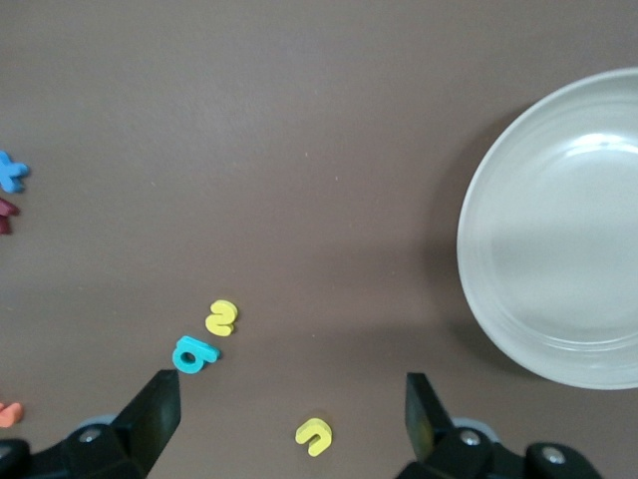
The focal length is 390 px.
Which one is closer up, the spot at pixel [471, 63] or the spot at pixel [89, 371]?
the spot at pixel [471, 63]
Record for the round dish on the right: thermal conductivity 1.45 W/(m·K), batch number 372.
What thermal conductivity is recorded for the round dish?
1.45 W/(m·K)
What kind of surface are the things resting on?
A plain, smooth grey-brown surface
Estimate depth: the beige plate at [568, 230].
25.7 centimetres
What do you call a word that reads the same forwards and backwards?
A palindrome
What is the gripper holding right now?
The gripper isn't holding anything; its jaws are open and empty.
Is the spot at pixel [234, 295] in front of the spot at pixel [535, 156], as seen from the camera?
no
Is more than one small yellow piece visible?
Yes, there are two small yellow pieces in view.
